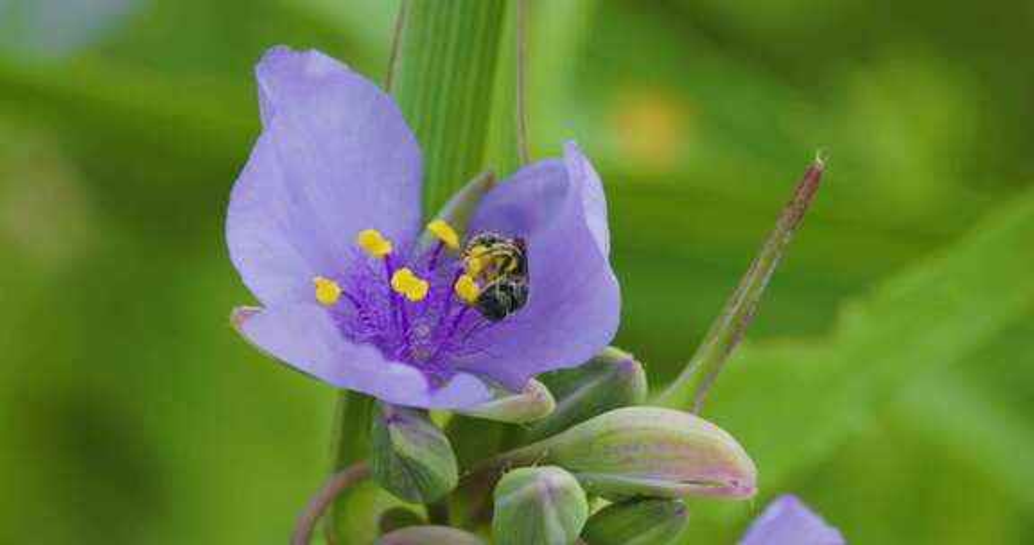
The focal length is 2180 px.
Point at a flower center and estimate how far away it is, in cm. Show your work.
Pixel: (428, 294)
Endpoints: (331, 311), (526, 280)
Span in pixels = sqrt((526 - 331)**2 + (311 - 280)**2) = 197 px
Real span ~ 1.5 cm
Depth = focal length * real span / span in pixels = 2180 * 1.5 / 197 = 16.6 cm
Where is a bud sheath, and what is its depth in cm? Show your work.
Pixel: (648, 456)
Endpoints: (507, 456), (753, 465)
Span in pixels = sqrt((753 - 507)**2 + (465 - 456)**2) = 246 px
Real span ~ 1.7 cm
Depth = focal length * real span / span in pixels = 2180 * 1.7 / 246 = 15.1 cm
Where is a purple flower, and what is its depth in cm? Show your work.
Pixel: (377, 269)
Endpoints: (245, 169), (600, 348)
Span in pixels = sqrt((600 - 245)**2 + (348 - 169)**2) = 398 px
Real span ~ 2.9 cm
Depth = focal length * real span / span in pixels = 2180 * 2.9 / 398 = 15.9 cm
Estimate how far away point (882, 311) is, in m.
0.210
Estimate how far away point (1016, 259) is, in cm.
21.5
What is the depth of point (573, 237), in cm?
15.7
